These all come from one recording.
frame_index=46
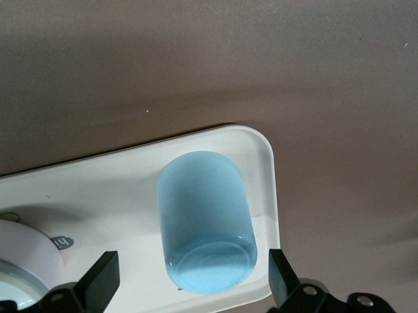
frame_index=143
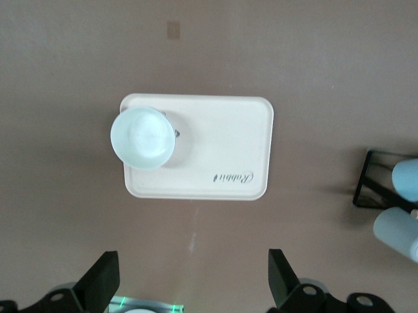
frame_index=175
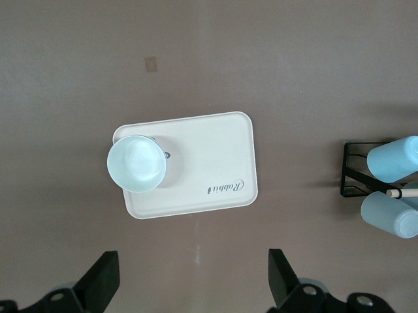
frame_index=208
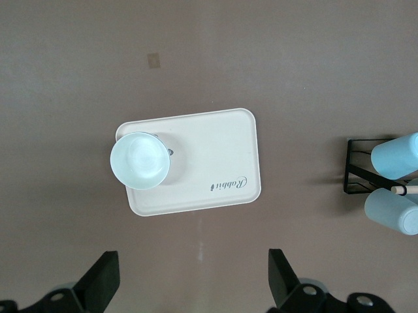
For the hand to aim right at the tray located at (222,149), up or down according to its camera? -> up
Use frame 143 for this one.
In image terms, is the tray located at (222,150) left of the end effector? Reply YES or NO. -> NO
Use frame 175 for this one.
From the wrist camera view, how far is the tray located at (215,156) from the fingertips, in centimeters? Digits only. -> 41.6
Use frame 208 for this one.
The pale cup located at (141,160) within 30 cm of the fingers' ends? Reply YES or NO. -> NO
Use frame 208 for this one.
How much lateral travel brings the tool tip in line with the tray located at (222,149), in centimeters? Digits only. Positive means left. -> -3.5
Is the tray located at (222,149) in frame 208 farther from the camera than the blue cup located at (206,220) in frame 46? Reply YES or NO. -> YES
